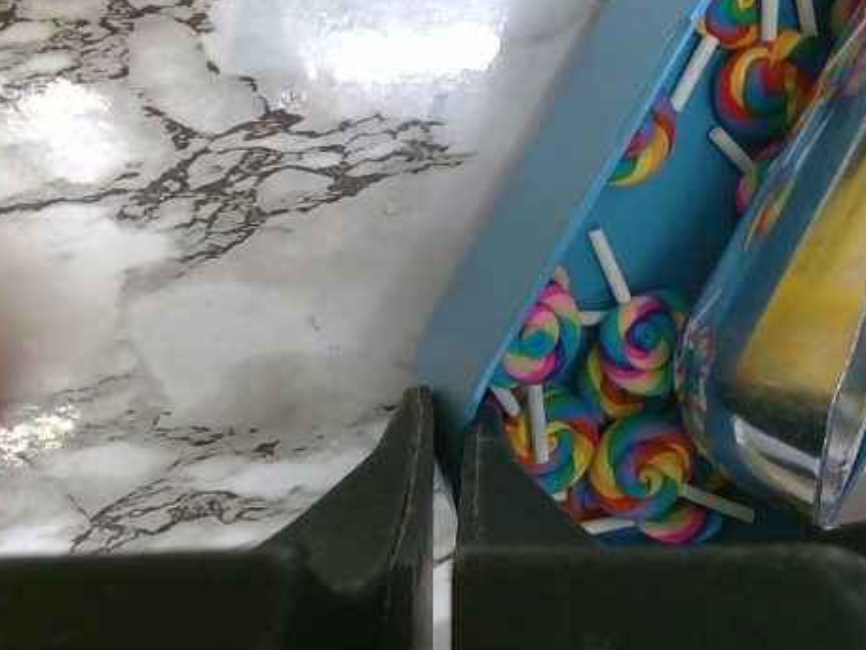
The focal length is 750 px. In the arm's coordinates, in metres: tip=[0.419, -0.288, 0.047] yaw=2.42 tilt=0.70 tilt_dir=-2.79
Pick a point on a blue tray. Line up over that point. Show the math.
Blue tray: pixel (669, 225)
Spot straight below the gripper: (426, 370)
Error right in the picture ≈ 0.056 m
Error up in the picture ≈ 0.032 m
Picture right, in the arm's axes = (cos(yaw), sin(yaw)) = (cos(2.42), sin(2.42)) = (-0.751, 0.661)
Picture up, in the arm's axes = (-sin(yaw), cos(yaw)) = (-0.661, -0.751)
Move = error right × picture right + error up × picture up = 0.056 × (-0.751, 0.661) + 0.032 × (-0.661, -0.751) = (-0.063, 0.013) m
Goal = tip + move = (0.419, -0.288) + (-0.063, 0.013) = (0.356, -0.275) m
Length of the move = √((-0.063)² + 0.013²) = 0.064 m
Lined up before moving (within 0.02 m)? 0.064 ≥ 0.02, so no
